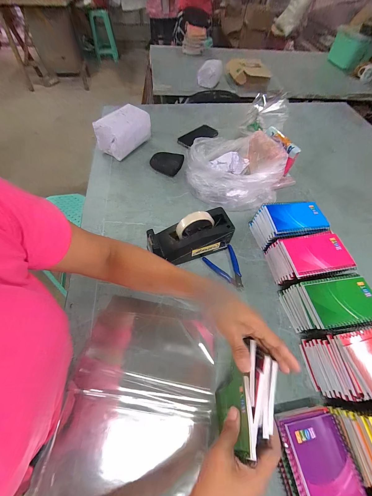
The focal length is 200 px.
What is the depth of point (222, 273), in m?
0.496
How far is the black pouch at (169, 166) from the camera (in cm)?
71.3
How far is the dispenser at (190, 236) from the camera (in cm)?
47.7
